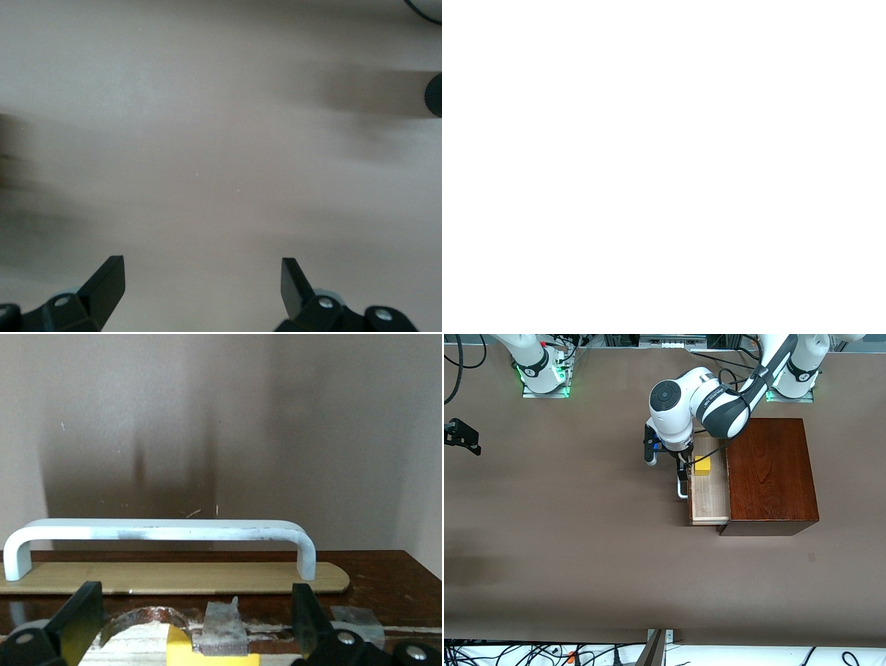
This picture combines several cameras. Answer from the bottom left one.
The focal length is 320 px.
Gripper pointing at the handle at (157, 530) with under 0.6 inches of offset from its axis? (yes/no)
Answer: no
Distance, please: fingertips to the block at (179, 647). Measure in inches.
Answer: ~1.1 inches
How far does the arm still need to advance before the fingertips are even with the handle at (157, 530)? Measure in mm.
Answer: ~28 millimeters
